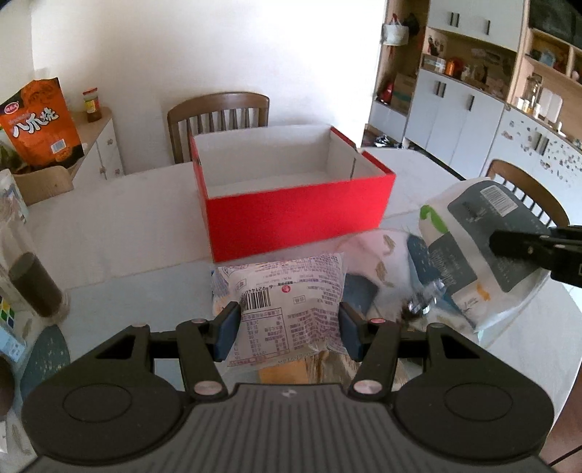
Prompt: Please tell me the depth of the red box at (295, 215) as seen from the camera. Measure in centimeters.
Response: Approx. 35.5 cm.

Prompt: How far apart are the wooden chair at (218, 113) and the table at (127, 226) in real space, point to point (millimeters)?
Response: Approx. 831 mm.

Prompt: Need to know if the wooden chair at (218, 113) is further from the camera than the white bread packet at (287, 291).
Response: Yes.

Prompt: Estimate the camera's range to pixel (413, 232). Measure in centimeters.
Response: Approx. 45.2 cm.

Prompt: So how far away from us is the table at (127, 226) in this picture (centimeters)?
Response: Approx. 40.9 cm.

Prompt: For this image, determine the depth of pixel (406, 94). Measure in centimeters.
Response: Approx. 231.5 cm.

